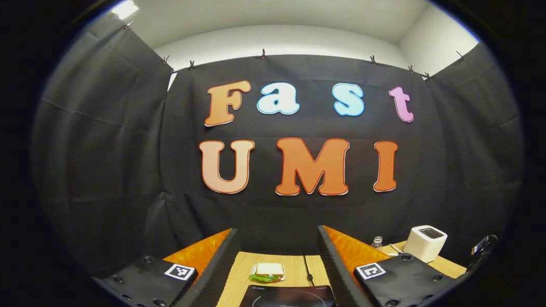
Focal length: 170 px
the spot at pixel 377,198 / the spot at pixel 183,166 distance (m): 1.077
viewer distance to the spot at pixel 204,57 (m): 1.387
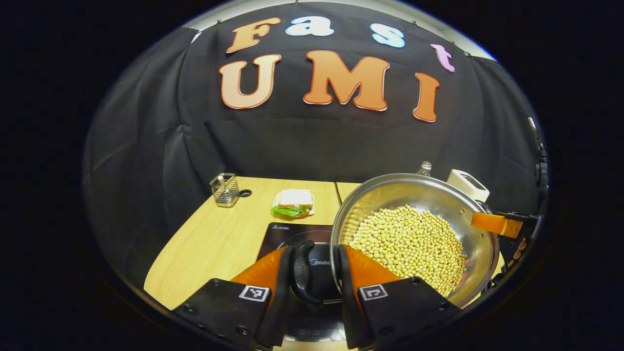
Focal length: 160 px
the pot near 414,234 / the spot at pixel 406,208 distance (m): 0.066
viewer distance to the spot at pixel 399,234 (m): 0.205
